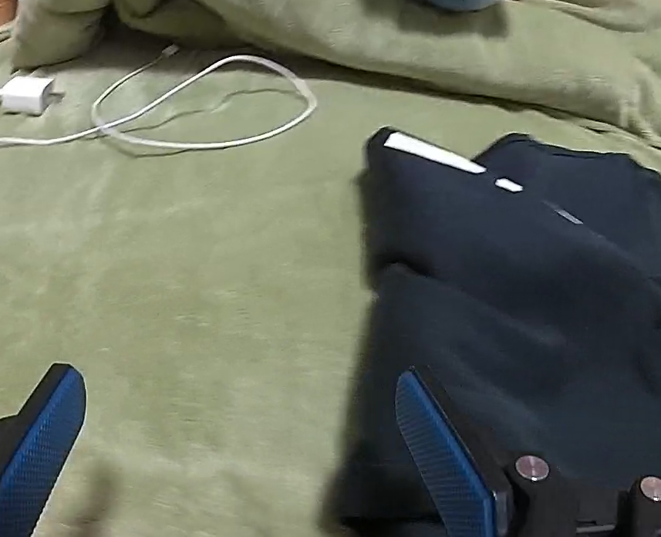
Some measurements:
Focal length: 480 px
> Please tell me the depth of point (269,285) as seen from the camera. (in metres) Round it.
0.24m.
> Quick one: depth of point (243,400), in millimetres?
195mm.
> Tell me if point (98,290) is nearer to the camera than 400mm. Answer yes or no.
Yes.
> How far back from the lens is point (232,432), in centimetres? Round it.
18cm.
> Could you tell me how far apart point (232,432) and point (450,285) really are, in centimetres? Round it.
11cm.
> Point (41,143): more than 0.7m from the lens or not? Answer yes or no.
No.
